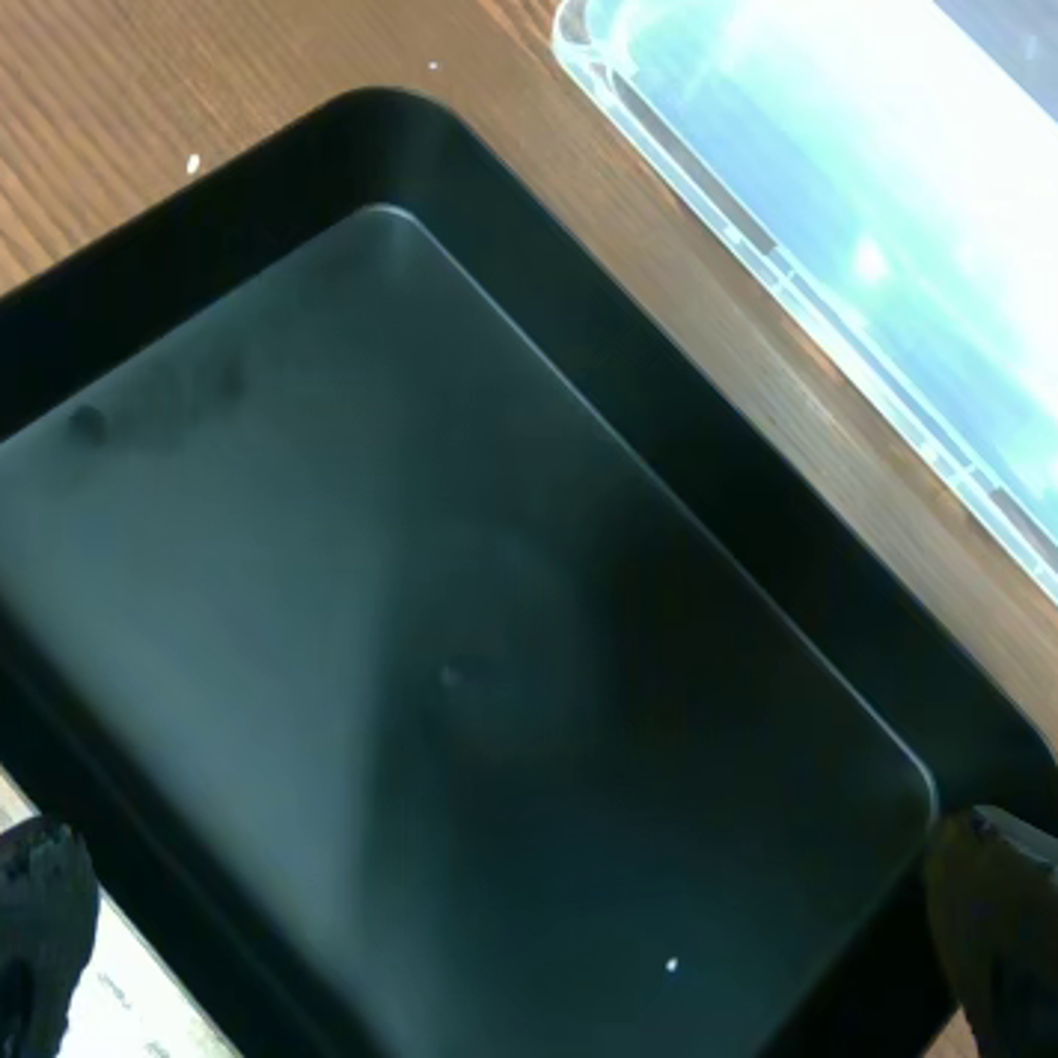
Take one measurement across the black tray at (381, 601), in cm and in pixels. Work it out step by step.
Real size ≈ 19.1 cm
Edges: (150, 935), (726, 402)
Apparent size = √((726 − 150)² + (935 − 402)²) = 785 px
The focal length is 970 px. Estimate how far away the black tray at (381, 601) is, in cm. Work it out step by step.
Depth = focal length × real size / apparent size = 970 × 19.1 / 785 = 23.6 cm
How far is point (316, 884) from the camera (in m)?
0.235
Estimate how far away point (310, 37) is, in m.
0.307
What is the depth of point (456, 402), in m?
0.278
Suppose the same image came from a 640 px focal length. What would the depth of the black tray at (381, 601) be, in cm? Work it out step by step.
Depth = focal length × real size / apparent size = 640 × 19.1 / 785 = 15.6 cm
